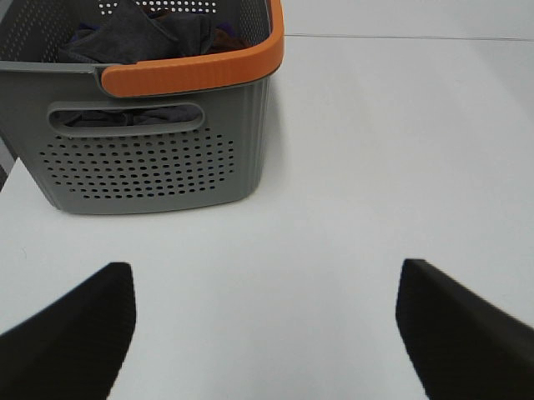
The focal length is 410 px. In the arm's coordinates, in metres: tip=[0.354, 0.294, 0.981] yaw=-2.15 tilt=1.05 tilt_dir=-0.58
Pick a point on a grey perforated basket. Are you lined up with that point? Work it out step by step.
Grey perforated basket: pixel (158, 158)
Where the gripper would land if lowered vertically: below the image
Offset right in the image ≈ -0.093 m
Offset up in the image ≈ 0.200 m
Image right, in the arm's axes = (cos(yaw), sin(yaw)) = (cos(-2.15), sin(-2.15)) = (-0.547, -0.837)
Image up, in the arm's axes = (-sin(yaw), cos(yaw)) = (0.837, -0.547)
Move = offset right · image right + offset up · image up = -0.093 · (-0.547, -0.837) + 0.200 · (0.837, -0.547) = (0.218, -0.032) m
Target = tip + move = (0.354, 0.294) + (0.218, -0.032) = (0.572, 0.262) m
Distance to move = √(0.218² + (-0.032)²) = 0.220 m
Lined up (within 0.02 m)? 0.220 ≥ 0.02, so no
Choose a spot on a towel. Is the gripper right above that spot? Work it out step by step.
Towel: pixel (138, 36)
Where the gripper would land if lowered vertically: below the image
Offset right in the image ≈ -0.143 m
Offset up in the image ≈ 0.377 m
Image right, in the arm's axes = (cos(yaw), sin(yaw)) = (cos(-2.15), sin(-2.15)) = (-0.547, -0.837)
Image up, in the arm's axes = (-sin(yaw), cos(yaw)) = (0.837, -0.547)
Move = offset right · image right + offset up · image up = -0.143 · (-0.547, -0.837) + 0.377 · (0.837, -0.547) = (0.394, -0.087) m
Target = tip + move = (0.354, 0.294) + (0.394, -0.087) = (0.748, 0.207) m
Distance to move = √(0.394² + (-0.087)²) = 0.403 m
Lined up (within 0.02 m)? 0.403 ≥ 0.02, so no
